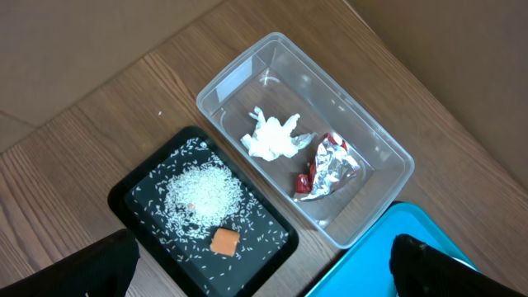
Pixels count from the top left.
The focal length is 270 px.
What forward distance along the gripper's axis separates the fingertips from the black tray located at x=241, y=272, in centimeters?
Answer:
23.9 centimeters.
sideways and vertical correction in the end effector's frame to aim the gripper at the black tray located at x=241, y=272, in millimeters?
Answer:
39 millimeters to the left, 310 millimeters down.
